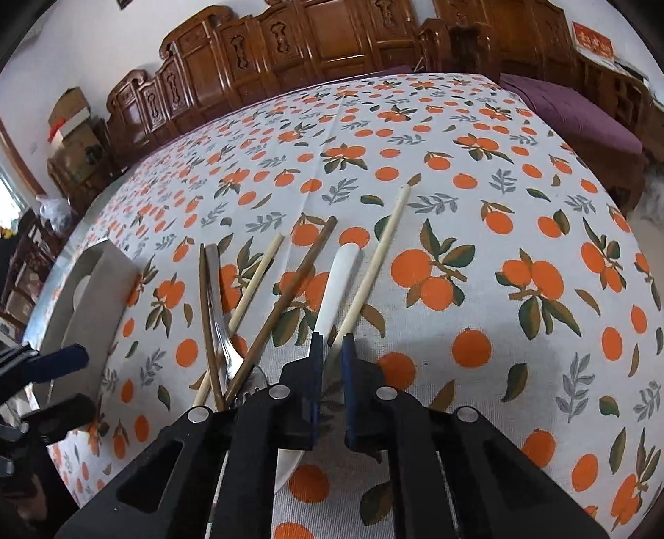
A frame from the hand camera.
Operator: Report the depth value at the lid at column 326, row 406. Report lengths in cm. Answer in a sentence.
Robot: I can't see the lid here.
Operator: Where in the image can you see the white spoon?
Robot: column 338, row 280
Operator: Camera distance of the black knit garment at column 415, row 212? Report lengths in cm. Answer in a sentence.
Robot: I can't spot any black knit garment.
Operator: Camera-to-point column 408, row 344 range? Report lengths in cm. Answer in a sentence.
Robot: Point column 408, row 344 sits about 12.4 cm away.
